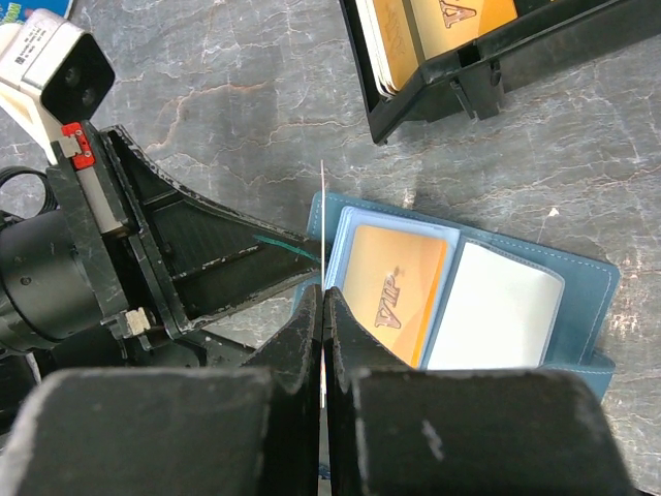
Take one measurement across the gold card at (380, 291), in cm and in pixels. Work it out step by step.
True span ≈ 5.1 cm
Endpoints: (344, 283), (433, 304)
Apparent span = √((433 - 344)² + (304 - 283)²) = 91 px
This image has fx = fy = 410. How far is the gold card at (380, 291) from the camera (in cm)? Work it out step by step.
Depth = focal length · true span / apparent span = 410 · 5.1 / 91 = 23.0 cm
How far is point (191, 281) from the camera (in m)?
0.189
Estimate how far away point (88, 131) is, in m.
0.170
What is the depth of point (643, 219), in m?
0.187
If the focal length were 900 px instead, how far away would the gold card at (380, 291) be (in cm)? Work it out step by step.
Depth = focal length · true span / apparent span = 900 · 5.1 / 91 = 50.4 cm
